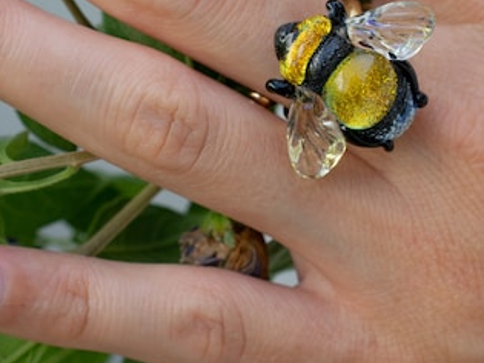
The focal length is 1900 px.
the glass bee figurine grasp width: 3 cm
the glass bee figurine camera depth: 25 cm
